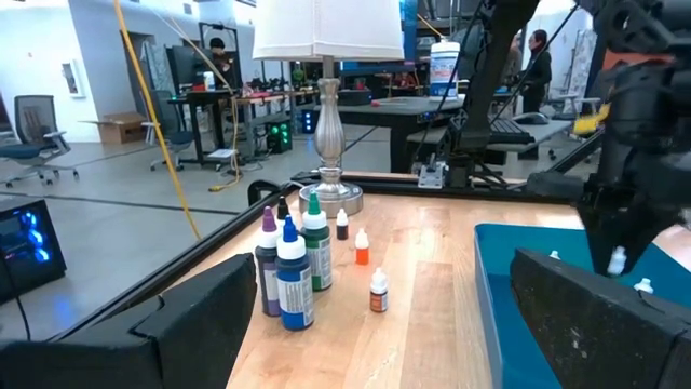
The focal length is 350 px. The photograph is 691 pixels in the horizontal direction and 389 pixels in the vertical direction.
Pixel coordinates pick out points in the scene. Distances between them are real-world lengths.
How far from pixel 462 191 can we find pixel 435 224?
0.150m

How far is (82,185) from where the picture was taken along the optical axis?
3597 mm

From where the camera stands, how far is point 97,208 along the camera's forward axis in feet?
9.659

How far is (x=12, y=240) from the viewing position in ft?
5.903

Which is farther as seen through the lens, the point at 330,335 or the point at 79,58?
the point at 79,58

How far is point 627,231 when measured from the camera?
333 mm

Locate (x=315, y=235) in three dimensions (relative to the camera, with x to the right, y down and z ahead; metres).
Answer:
(-0.037, 0.042, 0.396)

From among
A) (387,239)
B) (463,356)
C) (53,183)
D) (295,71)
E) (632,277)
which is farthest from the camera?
(295,71)

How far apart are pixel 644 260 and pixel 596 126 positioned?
15.5cm

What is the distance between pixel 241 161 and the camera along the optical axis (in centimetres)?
386.6

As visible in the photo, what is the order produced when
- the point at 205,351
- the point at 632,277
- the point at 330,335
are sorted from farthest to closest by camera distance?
the point at 632,277
the point at 330,335
the point at 205,351

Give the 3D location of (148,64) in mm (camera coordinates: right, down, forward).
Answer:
(-2815, -1882, 4880)

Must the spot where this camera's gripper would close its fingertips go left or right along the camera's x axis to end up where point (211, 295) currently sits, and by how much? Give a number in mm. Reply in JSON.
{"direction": "left", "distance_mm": 41}

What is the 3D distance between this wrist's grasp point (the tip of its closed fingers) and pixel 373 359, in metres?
0.244

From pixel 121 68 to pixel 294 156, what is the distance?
320.1 centimetres

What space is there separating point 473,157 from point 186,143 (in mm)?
3754

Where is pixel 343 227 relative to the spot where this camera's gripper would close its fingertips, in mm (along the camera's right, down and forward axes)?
(-17, 27, 445)

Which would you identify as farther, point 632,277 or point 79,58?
point 79,58

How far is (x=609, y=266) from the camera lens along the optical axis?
351 millimetres

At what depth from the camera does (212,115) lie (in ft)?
12.138

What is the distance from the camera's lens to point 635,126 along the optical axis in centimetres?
31.0

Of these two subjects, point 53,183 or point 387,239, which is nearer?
point 387,239

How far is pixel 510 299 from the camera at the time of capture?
1.287 ft

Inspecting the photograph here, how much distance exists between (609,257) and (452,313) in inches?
6.59

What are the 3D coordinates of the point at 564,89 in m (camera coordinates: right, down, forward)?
(2.732, -1.377, 4.386)

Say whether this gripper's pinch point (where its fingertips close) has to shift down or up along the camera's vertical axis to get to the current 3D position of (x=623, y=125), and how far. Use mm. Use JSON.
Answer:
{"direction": "up", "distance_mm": 85}

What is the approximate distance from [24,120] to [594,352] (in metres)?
5.003
